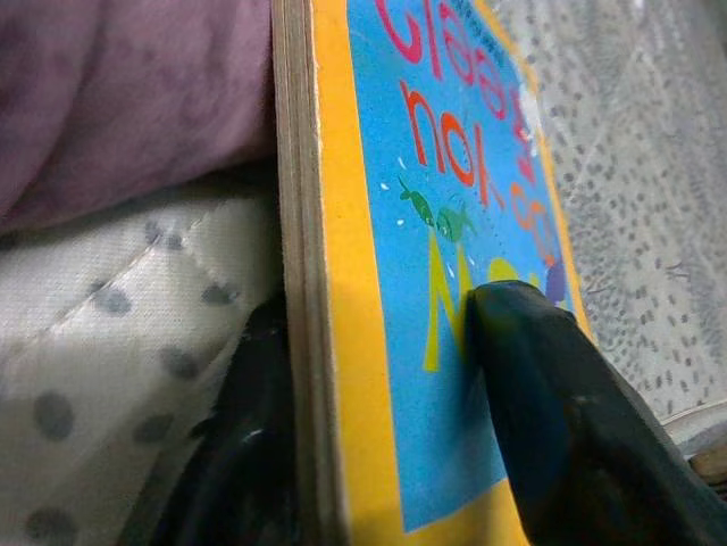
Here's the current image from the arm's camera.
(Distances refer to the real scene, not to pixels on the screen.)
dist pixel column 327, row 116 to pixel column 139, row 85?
Straight line: 30 mm.
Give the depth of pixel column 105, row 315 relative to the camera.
About 80 mm from the camera.
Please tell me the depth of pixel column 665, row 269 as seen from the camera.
It's 246 mm away.
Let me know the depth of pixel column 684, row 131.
Approximately 329 mm.
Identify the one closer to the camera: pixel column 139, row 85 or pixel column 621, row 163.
Going with pixel column 139, row 85.
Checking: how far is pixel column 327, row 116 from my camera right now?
The camera is 80 mm from pixel column 327, row 116.
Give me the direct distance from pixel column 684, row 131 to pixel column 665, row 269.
Estimated: 145 mm.
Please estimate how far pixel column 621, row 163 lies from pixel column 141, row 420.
They're about 257 mm apart.
